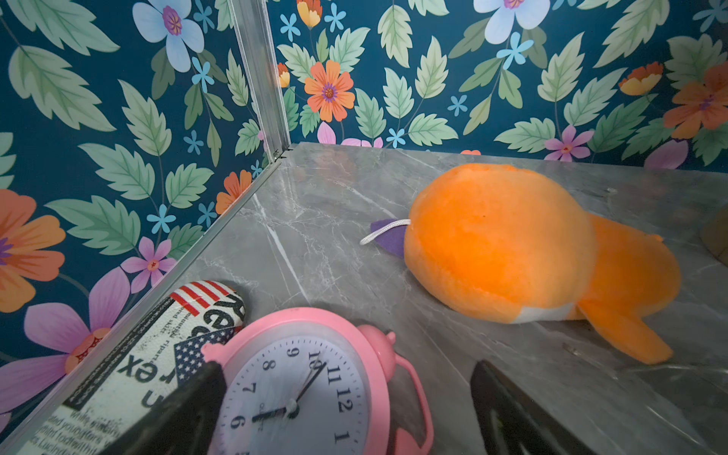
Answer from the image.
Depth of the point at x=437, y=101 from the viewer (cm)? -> Maybe 38.8 centimeters.
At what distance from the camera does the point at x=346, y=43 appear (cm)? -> Its depth is about 37.6 centimeters.
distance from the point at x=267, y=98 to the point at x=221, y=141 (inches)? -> Best guess: 4.7 inches.
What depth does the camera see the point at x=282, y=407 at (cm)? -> 13.9 centimeters, roughly.
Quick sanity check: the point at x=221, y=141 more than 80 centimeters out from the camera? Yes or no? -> No.
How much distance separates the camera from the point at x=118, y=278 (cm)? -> Depth: 25.9 centimeters.
